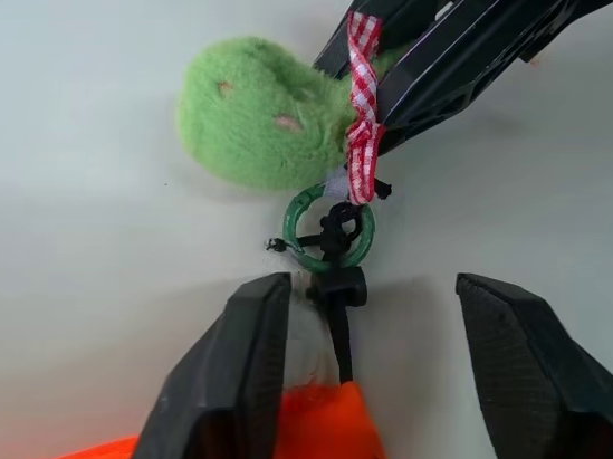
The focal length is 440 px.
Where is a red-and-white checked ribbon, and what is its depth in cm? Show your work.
Location: (364, 133)
Edge pixels: (364, 202), (366, 16)
Apparent size = sqrt((366 - 364)^2 + (202 - 16)^2) = 186 px
Real size ≈ 4.1 cm
Depth = focal length * real size / apparent size = 440 * 4.1 / 186 = 9.7 cm
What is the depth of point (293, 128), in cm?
9.5
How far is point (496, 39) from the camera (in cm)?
9.4
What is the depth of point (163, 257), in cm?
10.5
